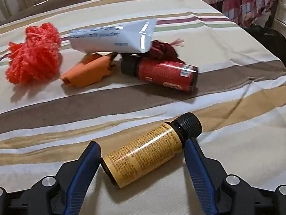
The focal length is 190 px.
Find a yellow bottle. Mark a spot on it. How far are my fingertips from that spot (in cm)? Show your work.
Where the fingertips would meet: at (140, 146), depth ≈ 13.1 cm
Yellow bottle: at (150, 155), depth ≈ 11.0 cm
Forward = object depth − fingertip depth = 11.0 − 13.1 = -2.1 cm
Right of the fingertips ≈ 0.6 cm
Down from the fingertips ≈ 0.0 cm
Straight-line distance = √(forward² + right² + down²) = √((-2.1)² + 0.6² + 0.0²) = 2.2 cm
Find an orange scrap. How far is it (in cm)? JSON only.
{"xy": [86, 72], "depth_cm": 17.0}
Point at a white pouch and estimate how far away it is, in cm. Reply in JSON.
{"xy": [112, 39], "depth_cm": 16.7}
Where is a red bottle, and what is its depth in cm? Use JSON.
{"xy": [163, 74], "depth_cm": 16.0}
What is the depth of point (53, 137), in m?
0.14
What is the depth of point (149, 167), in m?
0.11
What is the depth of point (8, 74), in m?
0.16
